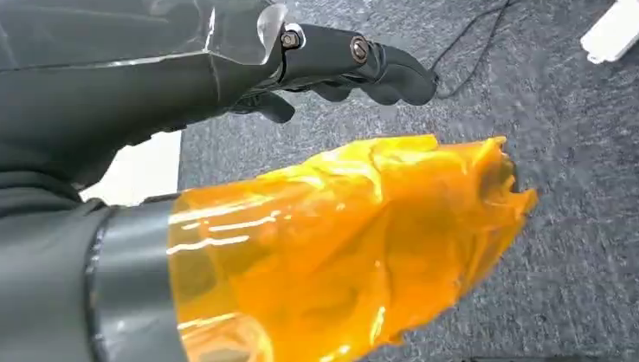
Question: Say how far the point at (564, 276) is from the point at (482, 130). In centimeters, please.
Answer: I'd say 24.9 centimeters.

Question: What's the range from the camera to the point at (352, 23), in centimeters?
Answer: 82.2 centimeters or so.

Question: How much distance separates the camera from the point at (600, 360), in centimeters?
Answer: I'd estimate 43.1 centimeters.

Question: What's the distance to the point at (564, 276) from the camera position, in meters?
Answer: 0.473 meters, roughly.

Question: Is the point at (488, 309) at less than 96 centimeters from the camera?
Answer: yes

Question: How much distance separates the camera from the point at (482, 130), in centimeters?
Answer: Its depth is about 58.9 centimeters.

